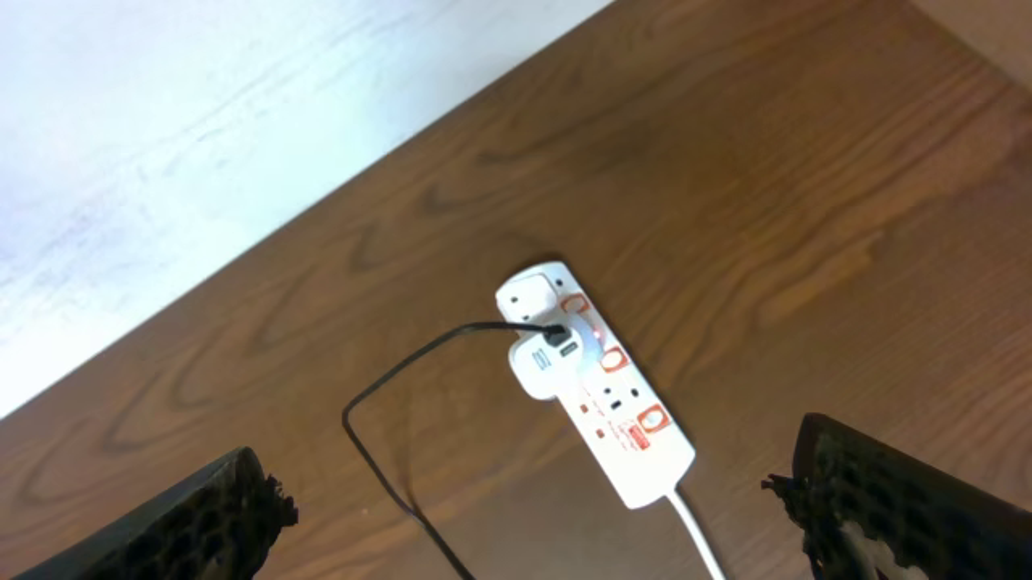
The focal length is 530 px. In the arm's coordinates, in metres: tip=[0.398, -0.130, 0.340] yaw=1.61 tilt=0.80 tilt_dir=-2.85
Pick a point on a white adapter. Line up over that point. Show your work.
White adapter: pixel (574, 368)
Spot straight below the gripper: (621, 475)
Gap right in the image: about -0.028 m
Gap up in the image: about 0.077 m
Image right, in the arm's axes = (cos(yaw), sin(yaw)) = (cos(1.61), sin(1.61)) = (-0.039, 0.999)
Image up, in the arm's axes = (-sin(yaw), cos(yaw)) = (-0.999, -0.039)
Move = gap right * image right + gap up * image up = -0.028 * (-0.039, 0.999) + 0.077 * (-0.999, -0.039) = (-0.076, -0.031) m
Target = tip + move = (0.398, -0.130) + (-0.076, -0.031) = (0.322, -0.161) m
Distance to move = sqrt((-0.076)^2 + (-0.031)^2) = 0.082 m
Lined up before the move (within 0.02 m)? 0.082 >= 0.02, so no
